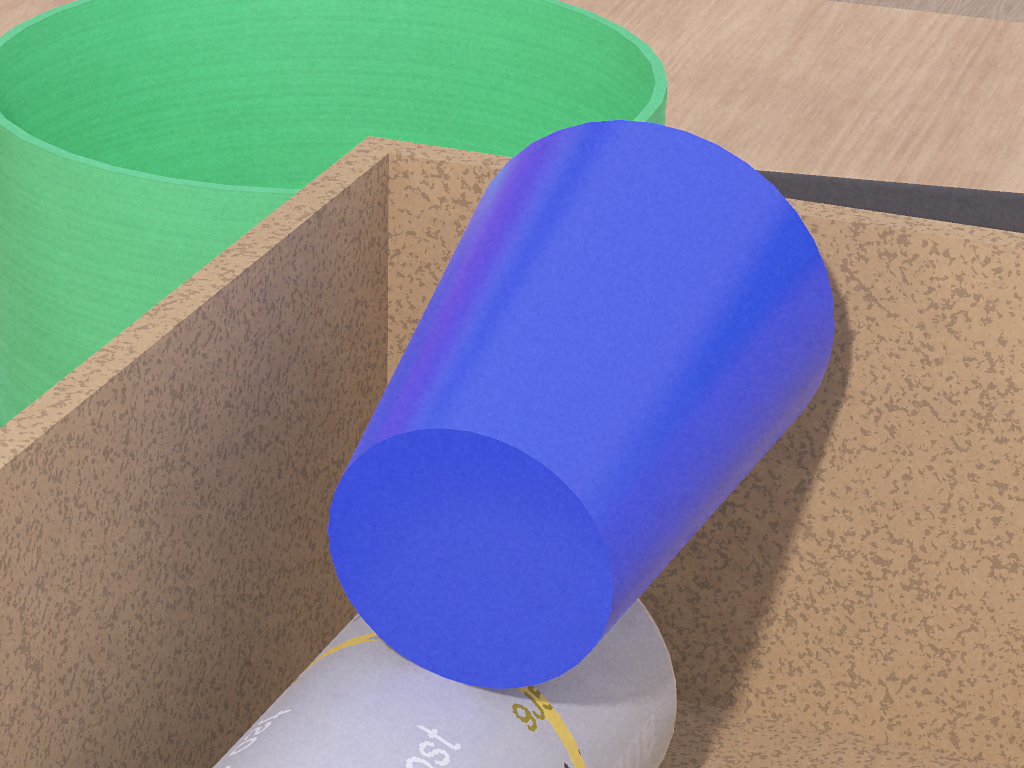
(1) Range to the cup at (x=578, y=399) (centimeters)? Roughly is fine. Say it as you would aloud.
Solution: sixty-eight centimetres
(2) Where along the depth axis is the surface at (x=251, y=385), counting from the camera (centimeters)? Roughly is fine. Say it as you would aloud.
Solution: seventy-six centimetres
(3) What's the depth of the surface at (x=440, y=691) in this frame (centimeters)? Roughly is fine. Say it as you would aloud.
Solution: seventy centimetres
(4) Under 200 centimetres from the camera, the surface at (x=379, y=86)? Return a boolean.
Solution: true
(5) Does the camera see the surface at (x=684, y=269) at a greater distance than the surface at (x=48, y=274)? Return a boolean.
Solution: false
(6) What's the straight distance from the cup at (x=578, y=399) over to the surface at (x=109, y=179) (centimeters)? Roughly is fine. Say it as you would aloud.
Solution: twenty-two centimetres
(7) Please report the distance between the lens and the surface at (x=433, y=599). (Unit: centimeters) Roughly is fine. Say it as you would aloud.
Solution: sixty-nine centimetres
(8) What's the z-distance of the surface at (x=109, y=179) from the camera (centimeters)? Roughly is fine. Say it as you would aloud.
Solution: eighty-seven centimetres
